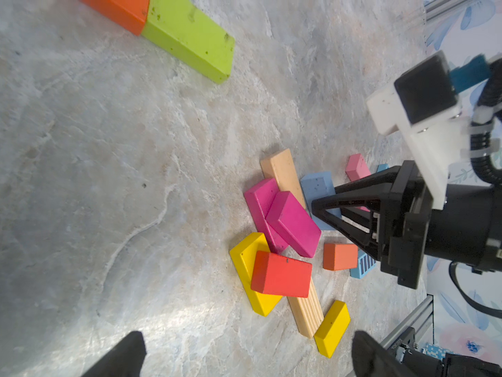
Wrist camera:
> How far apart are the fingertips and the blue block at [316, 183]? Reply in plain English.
Distance is 0.179 metres.
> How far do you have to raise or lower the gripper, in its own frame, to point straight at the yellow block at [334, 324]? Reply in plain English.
The gripper should go 0.146 metres down.
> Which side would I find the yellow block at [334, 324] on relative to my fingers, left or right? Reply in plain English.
The yellow block at [334, 324]? right.
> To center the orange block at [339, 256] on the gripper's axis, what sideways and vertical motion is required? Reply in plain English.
It's 0.108 metres right and 0.083 metres down in the gripper's frame.
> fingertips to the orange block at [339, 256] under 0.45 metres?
yes
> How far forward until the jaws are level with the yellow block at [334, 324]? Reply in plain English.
0.121 metres ahead.
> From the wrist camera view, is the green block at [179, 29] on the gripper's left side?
yes
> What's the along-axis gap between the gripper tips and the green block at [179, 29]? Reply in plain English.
Estimated 0.117 metres.
